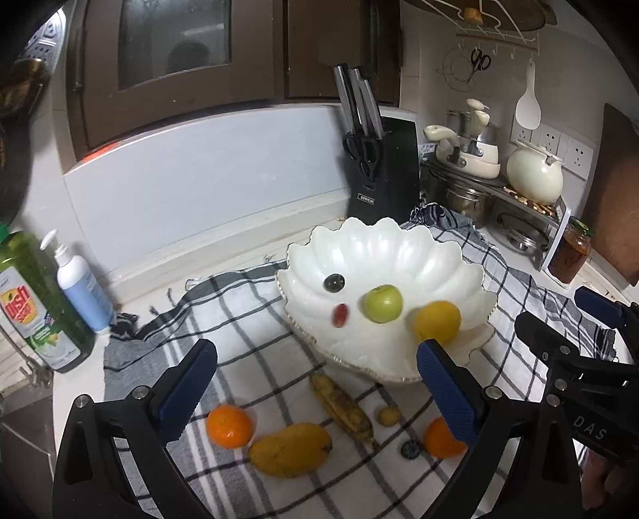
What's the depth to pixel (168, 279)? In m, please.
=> 0.376
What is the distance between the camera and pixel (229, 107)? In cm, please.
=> 32.4
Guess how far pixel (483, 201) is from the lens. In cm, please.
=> 47.3
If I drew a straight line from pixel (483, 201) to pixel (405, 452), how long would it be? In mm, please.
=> 547
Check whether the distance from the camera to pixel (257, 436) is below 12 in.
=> yes
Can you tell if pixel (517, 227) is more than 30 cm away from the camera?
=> yes
